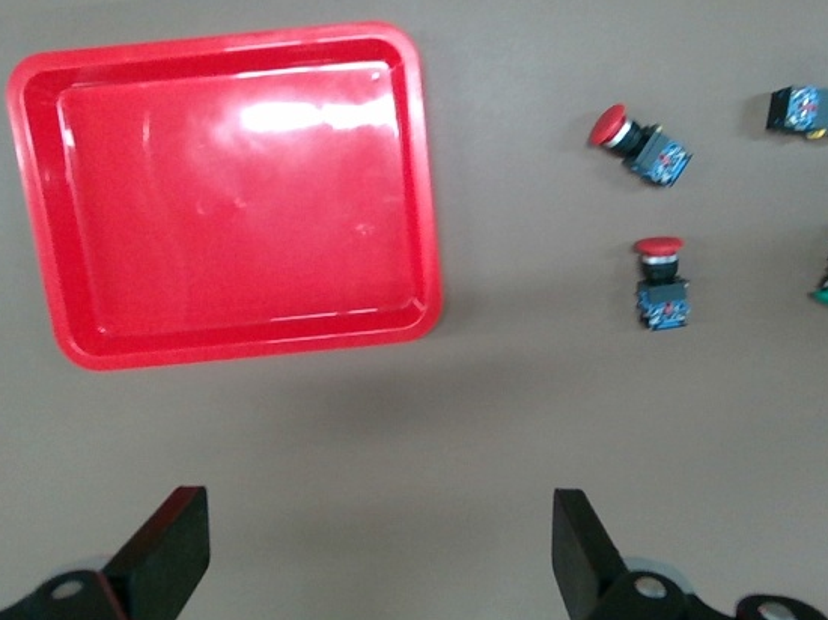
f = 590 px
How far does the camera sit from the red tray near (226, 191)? 0.505 metres
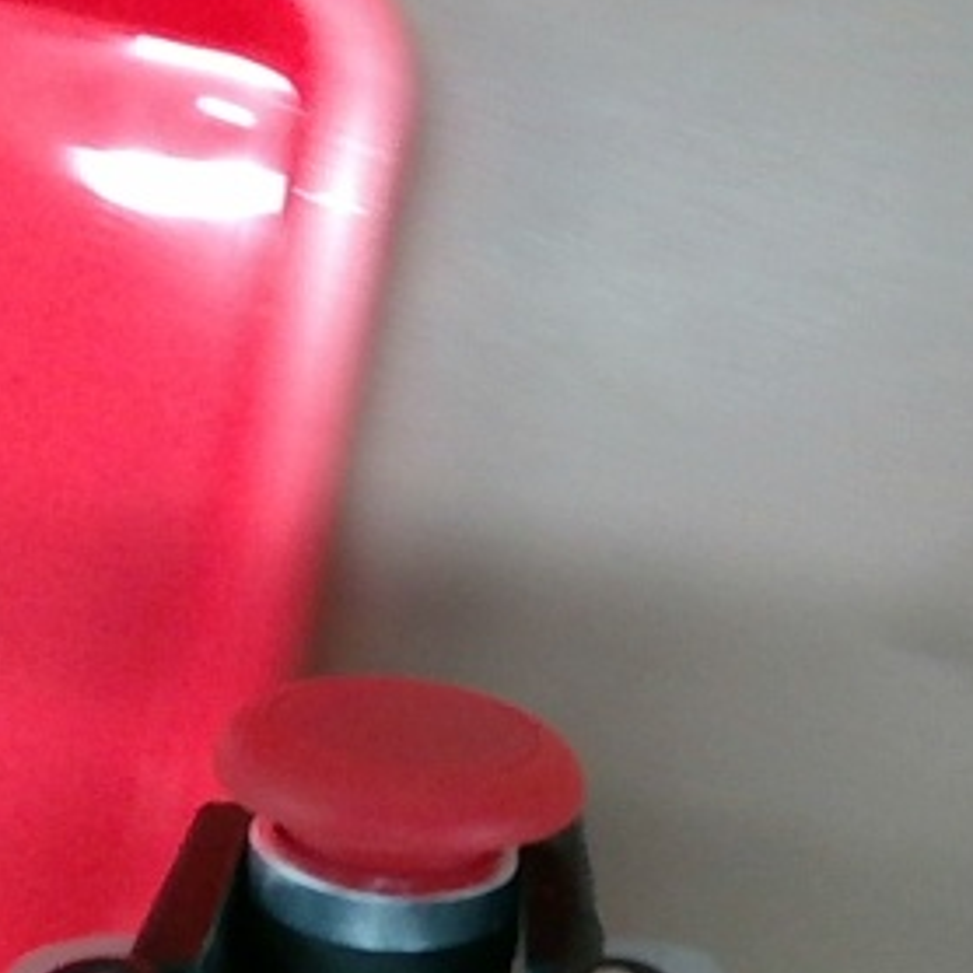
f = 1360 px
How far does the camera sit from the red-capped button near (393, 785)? 0.135 metres
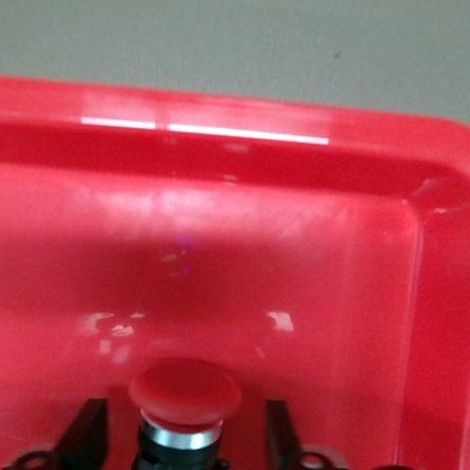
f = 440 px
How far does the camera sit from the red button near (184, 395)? 0.145 metres
